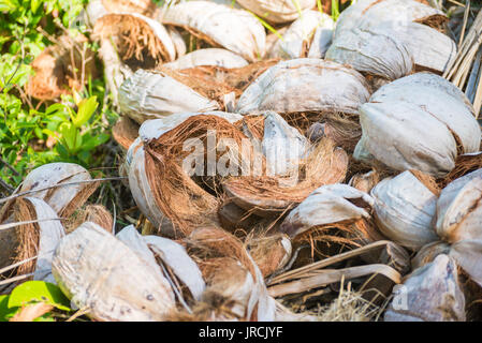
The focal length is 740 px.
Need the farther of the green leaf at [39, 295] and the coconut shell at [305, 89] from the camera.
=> the coconut shell
